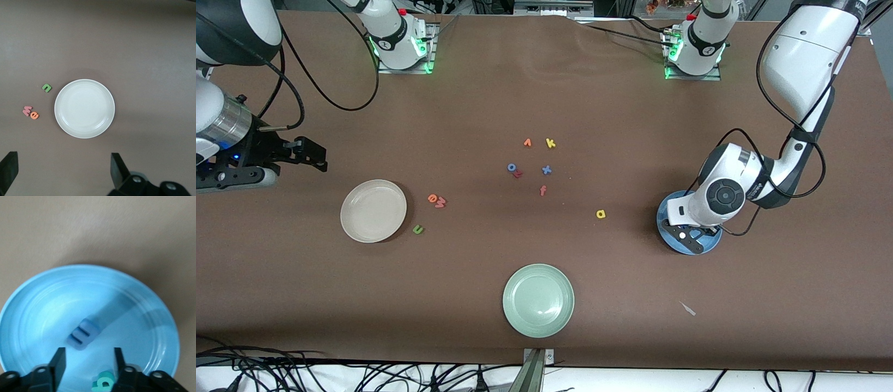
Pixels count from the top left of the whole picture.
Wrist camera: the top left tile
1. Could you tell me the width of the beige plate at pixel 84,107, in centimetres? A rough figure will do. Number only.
20
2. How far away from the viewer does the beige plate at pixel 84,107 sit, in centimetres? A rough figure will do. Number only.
54
